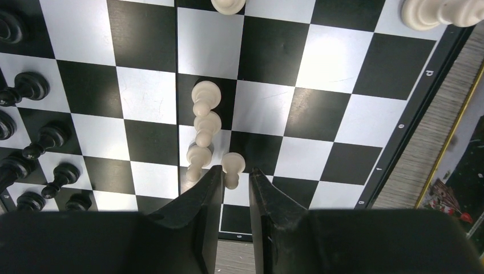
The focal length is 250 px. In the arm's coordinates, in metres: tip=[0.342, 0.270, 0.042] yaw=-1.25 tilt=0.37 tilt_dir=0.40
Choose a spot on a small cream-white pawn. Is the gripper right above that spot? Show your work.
Small cream-white pawn: at (232, 159)
Spot straight below the gripper: (233, 169)
Offset right in the image ≈ -0.002 m
Offset up in the image ≈ 0.005 m
Image right, in the arm's axes = (cos(yaw), sin(yaw)) = (cos(-1.25), sin(-1.25)) = (0.315, -0.949)
Image up, in the arm's axes = (-sin(yaw), cos(yaw)) = (0.949, 0.315)
Move = offset right × image right + offset up × image up = -0.002 × (0.315, -0.949) + 0.005 × (0.949, 0.315) = (0.004, 0.003) m
Goal = tip + move = (0.342, 0.270) + (0.004, 0.003) = (0.346, 0.273) m
Length of the move = √(0.004² + 0.003²) = 0.005 m
Lined up (within 0.02 m)? 0.005 < 0.02, so yes
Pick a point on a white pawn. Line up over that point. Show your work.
White pawn: at (205, 91)
Spot straight below the gripper: (233, 169)
Offset right in the image ≈ -0.015 m
Offset up in the image ≈ 0.048 m
Image right, in the arm's axes = (cos(yaw), sin(yaw)) = (cos(-1.25), sin(-1.25)) = (0.315, -0.949)
Image up, in the arm's axes = (-sin(yaw), cos(yaw)) = (0.949, 0.315)
Move = offset right × image right + offset up × image up = -0.015 × (0.315, -0.949) + 0.048 × (0.949, 0.315) = (0.041, 0.029) m
Goal = tip + move = (0.342, 0.270) + (0.041, 0.029) = (0.383, 0.299) m
Length of the move = √(0.041² + 0.029²) = 0.050 m
Lined up before the move (within 0.02 m)? 0.050 ≥ 0.02, so no
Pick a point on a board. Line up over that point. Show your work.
Board: at (326, 74)
Spot straight below the gripper: (233, 169)
Offset right in the image ≈ 0.049 m
Offset up in the image ≈ 0.055 m
Image right, in the arm's axes = (cos(yaw), sin(yaw)) = (cos(-1.25), sin(-1.25)) = (0.315, -0.949)
Image up, in the arm's axes = (-sin(yaw), cos(yaw)) = (0.949, 0.315)
Move = offset right × image right + offset up × image up = 0.049 × (0.315, -0.949) + 0.055 × (0.949, 0.315) = (0.068, -0.029) m
Goal = tip + move = (0.342, 0.270) + (0.068, -0.029) = (0.410, 0.241) m
Length of the move = √(0.068² + (-0.029)²) = 0.074 m
Lined up before the move (within 0.02 m)? 0.074 ≥ 0.02, so no
